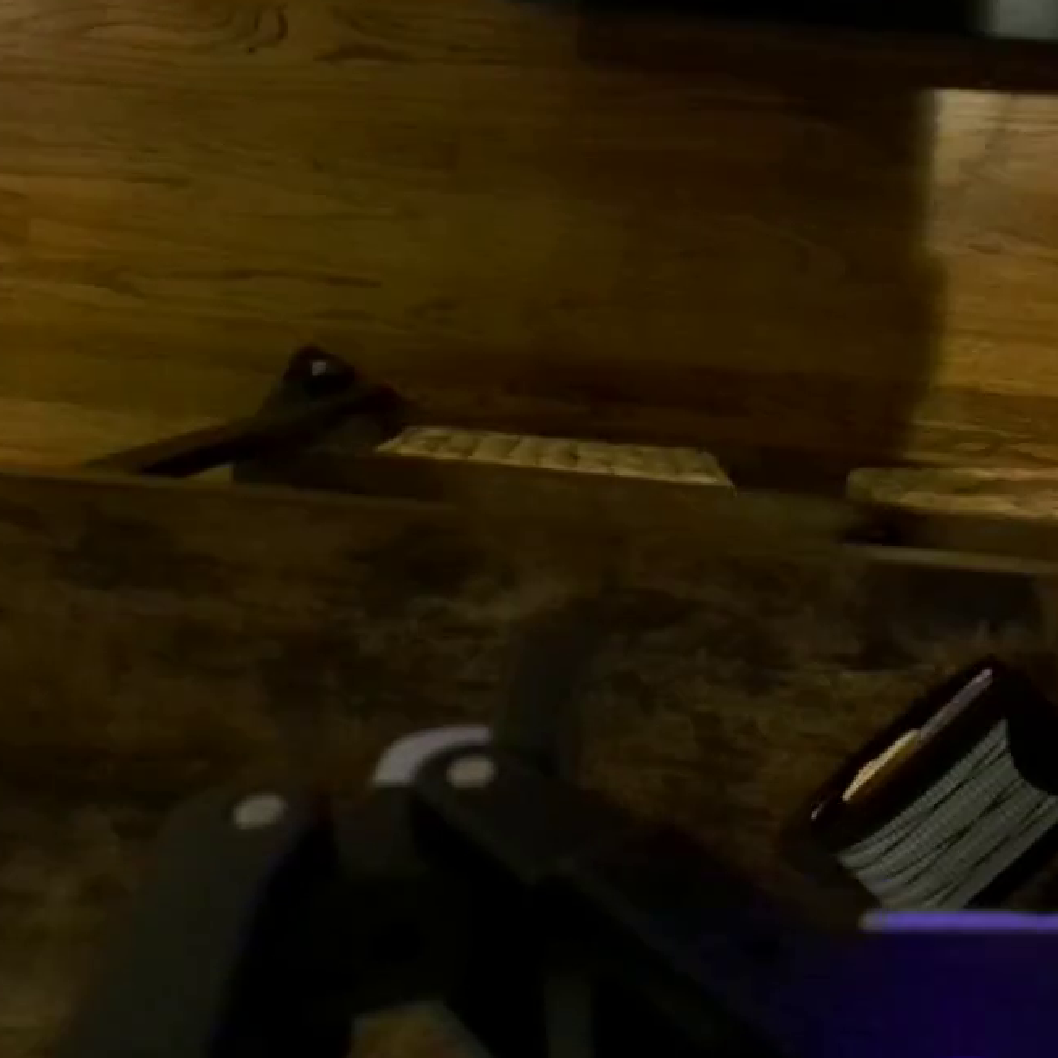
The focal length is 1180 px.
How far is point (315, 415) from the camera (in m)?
0.94
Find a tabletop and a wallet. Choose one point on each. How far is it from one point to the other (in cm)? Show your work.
Tabletop: pixel (125, 656), depth ≈ 50.0 cm
Wallet: pixel (968, 793), depth ≈ 49.9 cm
Gap across the image ≈ 36.0 cm
Depth gap = 50.0 - 49.9 = 0.1 cm
Straight-line distance = √(gap across the image² + depth gap²) = √(36.0² + 0.1²) = 36.0 cm
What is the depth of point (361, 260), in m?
1.21
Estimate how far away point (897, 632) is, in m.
0.52
